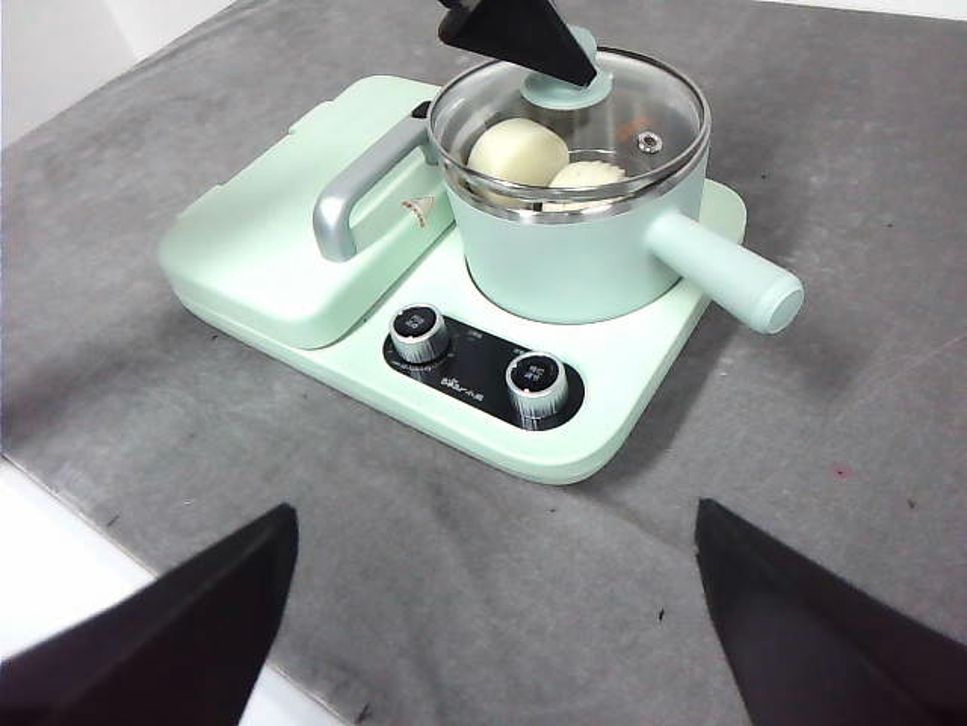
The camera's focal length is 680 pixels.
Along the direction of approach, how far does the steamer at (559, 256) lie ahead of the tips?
0.260 meters ahead.
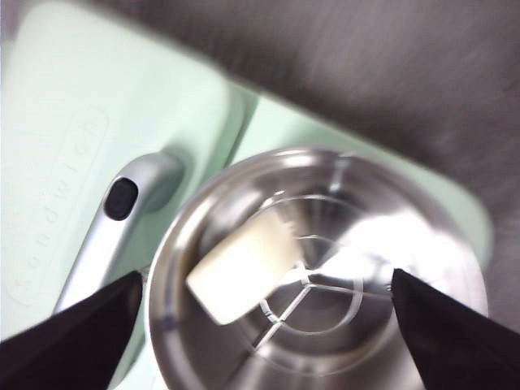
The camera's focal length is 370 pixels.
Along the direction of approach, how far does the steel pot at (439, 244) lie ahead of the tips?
0.033 meters ahead.
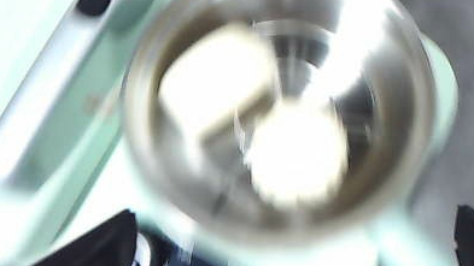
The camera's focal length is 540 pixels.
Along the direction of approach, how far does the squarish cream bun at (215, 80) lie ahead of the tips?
0.160 meters ahead.
